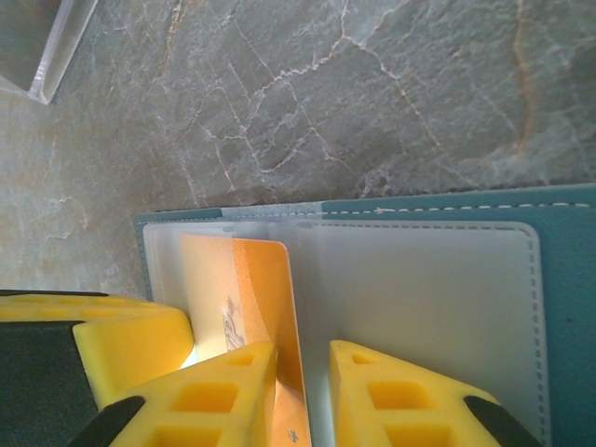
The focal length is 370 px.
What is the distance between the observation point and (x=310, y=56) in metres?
0.086

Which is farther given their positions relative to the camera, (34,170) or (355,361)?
(34,170)

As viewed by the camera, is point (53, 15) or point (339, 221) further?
point (53, 15)

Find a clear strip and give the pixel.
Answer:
(56,47)

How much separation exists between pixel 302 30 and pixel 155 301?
118 millimetres

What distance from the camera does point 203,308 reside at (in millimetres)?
124

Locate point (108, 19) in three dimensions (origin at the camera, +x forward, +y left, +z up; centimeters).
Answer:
(14.4, 7.7, 8.0)

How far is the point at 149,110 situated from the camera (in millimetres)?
138

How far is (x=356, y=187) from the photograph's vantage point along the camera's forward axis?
0.280 feet

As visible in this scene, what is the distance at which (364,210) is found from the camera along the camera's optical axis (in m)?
0.082

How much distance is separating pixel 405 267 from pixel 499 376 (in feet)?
0.086

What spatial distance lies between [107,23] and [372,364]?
0.159m

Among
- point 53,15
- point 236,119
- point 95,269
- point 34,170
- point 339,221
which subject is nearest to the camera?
point 339,221

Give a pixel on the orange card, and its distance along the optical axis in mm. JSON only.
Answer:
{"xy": [256, 289], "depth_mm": 103}

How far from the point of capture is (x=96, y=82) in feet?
0.532

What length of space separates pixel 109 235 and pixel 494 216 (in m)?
0.184

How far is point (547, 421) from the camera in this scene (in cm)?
6.4

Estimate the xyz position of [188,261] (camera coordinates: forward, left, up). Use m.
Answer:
(0.127, 0.039, -0.014)

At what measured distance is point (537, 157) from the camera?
0.061 m
